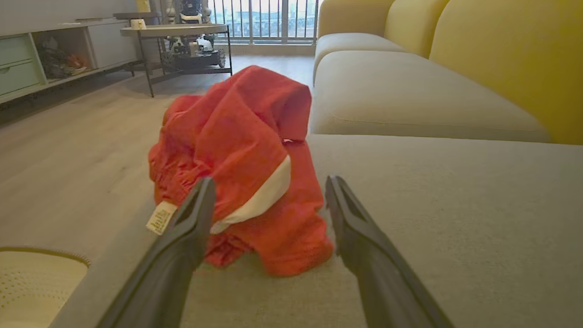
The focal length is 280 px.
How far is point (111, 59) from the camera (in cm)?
221.7
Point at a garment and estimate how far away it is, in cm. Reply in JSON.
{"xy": [246, 160], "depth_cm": 24.6}
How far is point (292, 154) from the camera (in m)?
0.319
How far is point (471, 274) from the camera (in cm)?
23.2
